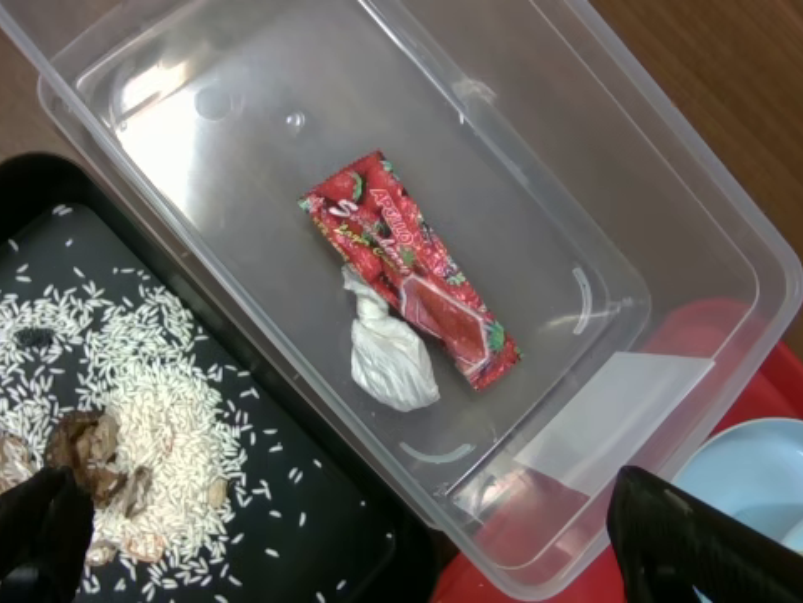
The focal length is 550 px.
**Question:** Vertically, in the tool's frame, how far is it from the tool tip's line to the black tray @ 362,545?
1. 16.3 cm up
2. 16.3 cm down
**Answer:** 2.

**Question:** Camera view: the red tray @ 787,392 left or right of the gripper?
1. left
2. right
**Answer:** 2.

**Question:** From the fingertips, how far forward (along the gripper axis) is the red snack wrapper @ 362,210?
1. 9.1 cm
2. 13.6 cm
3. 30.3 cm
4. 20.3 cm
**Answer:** 4.

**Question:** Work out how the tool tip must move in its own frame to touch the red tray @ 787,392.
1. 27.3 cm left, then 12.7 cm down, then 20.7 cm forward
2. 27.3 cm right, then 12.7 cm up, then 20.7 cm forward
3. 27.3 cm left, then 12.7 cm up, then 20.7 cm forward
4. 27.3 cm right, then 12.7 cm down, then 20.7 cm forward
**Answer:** 4.

